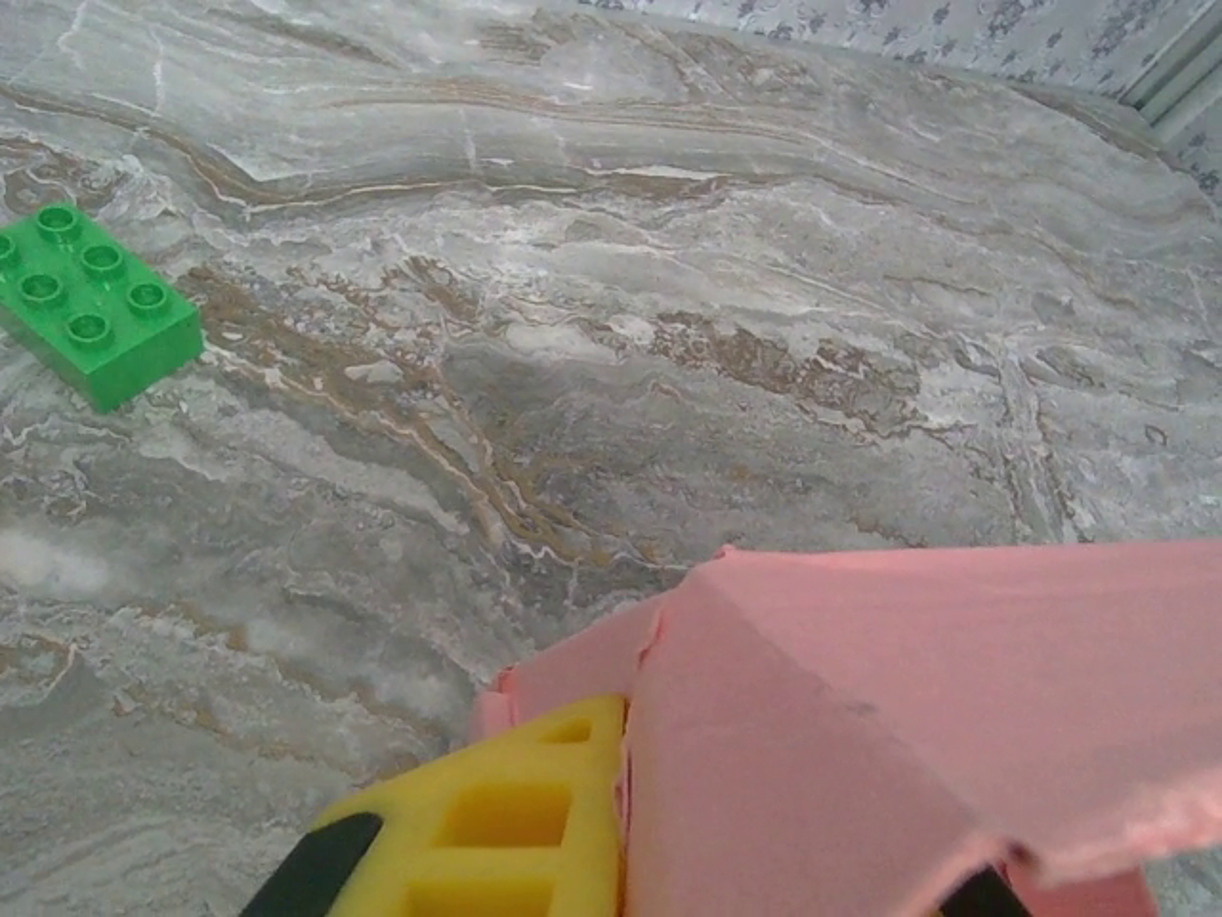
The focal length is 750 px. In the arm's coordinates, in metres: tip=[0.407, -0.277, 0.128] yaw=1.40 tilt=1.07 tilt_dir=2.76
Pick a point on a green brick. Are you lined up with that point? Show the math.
Green brick: pixel (88, 306)
Spot straight below the gripper: (630, 741)
Gap right in the image ≈ -0.115 m
Gap up in the image ≈ 0.113 m
Image right, in the arm's axes = (cos(yaw), sin(yaw)) = (cos(1.40), sin(1.40)) = (0.170, 0.985)
Image up, in the arm's axes = (-sin(yaw), cos(yaw)) = (-0.985, 0.170)
Move = gap right × image right + gap up × image up = -0.115 × (0.170, 0.985) + 0.113 × (-0.985, 0.170) = (-0.131, -0.094) m
Goal = tip + move = (0.407, -0.277) + (-0.131, -0.094) = (0.276, -0.371) m
Length of the move = √((-0.131)² + (-0.094)²) = 0.161 m
Lined up (within 0.02 m)? 0.161 ≥ 0.02, so no
